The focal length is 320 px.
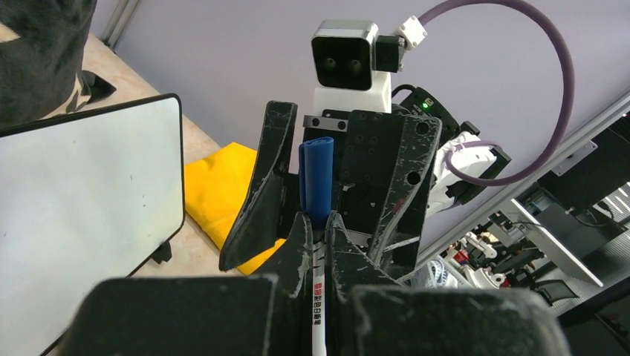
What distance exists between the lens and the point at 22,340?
0.268m

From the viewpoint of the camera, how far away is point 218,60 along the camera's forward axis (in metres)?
0.816

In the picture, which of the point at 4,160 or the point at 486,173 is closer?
the point at 4,160

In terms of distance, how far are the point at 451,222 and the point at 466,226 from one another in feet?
0.125

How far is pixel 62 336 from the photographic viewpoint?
1.004 feet

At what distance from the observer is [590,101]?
2.352 ft

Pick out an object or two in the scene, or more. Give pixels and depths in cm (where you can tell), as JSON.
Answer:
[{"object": "cap", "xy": [316, 178], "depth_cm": 12.9}, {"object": "whiteboard", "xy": [74, 215], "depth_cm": 29.5}, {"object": "marker", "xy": [318, 311]}]

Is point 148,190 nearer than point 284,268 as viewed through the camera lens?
No

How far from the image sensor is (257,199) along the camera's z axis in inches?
7.48

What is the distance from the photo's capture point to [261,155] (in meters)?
0.212

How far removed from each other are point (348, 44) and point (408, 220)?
0.120 m

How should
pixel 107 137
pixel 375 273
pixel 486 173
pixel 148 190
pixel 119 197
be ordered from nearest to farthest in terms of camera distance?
pixel 375 273 → pixel 107 137 → pixel 119 197 → pixel 148 190 → pixel 486 173

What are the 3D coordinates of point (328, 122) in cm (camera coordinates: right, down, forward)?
(0.5, -4.1, 23.2)

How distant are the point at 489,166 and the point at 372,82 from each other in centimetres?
34.1

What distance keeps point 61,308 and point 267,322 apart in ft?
1.232

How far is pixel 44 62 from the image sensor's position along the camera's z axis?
0.378 meters

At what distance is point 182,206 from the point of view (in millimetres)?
493

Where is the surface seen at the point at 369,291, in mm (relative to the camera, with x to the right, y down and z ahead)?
(5, 12, 34)
